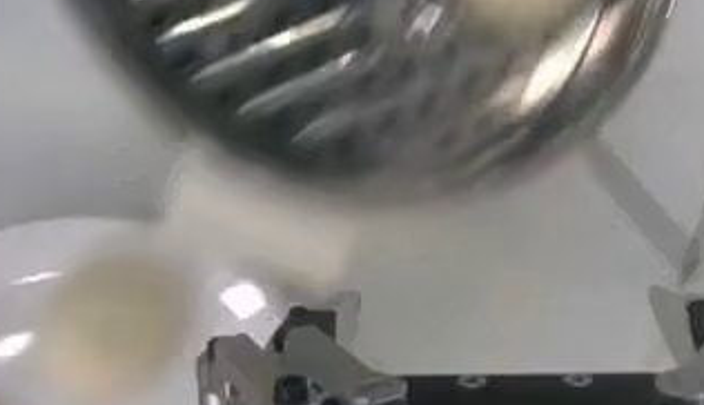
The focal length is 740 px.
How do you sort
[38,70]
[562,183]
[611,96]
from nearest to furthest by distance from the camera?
1. [611,96]
2. [38,70]
3. [562,183]

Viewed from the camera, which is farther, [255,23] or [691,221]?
[691,221]

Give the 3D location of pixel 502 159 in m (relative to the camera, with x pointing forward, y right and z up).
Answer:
(0.360, 0.075, 0.022)

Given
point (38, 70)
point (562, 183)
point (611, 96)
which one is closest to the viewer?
point (611, 96)

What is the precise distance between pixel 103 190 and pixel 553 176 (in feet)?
1.050

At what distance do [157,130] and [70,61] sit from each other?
68 millimetres

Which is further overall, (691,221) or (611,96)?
(691,221)

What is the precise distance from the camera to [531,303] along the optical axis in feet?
1.847

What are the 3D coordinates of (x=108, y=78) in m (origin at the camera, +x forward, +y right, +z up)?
(0.501, -0.155, 0.081)

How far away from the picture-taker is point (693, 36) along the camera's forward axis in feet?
1.882

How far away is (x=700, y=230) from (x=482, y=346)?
206 millimetres

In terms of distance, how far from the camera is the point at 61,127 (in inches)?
19.61

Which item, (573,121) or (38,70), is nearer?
(573,121)

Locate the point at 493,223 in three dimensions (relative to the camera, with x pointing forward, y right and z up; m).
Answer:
(0.554, 0.108, -0.016)

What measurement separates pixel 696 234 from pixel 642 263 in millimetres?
53

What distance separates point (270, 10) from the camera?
1.182ft

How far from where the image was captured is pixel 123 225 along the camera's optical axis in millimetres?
495

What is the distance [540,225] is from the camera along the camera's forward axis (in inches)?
22.05

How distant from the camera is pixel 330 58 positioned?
14.41 inches

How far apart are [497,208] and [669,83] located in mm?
183

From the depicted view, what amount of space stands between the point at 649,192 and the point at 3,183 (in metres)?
0.463

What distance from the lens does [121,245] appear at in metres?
0.496

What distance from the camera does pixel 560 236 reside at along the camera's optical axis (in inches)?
22.20
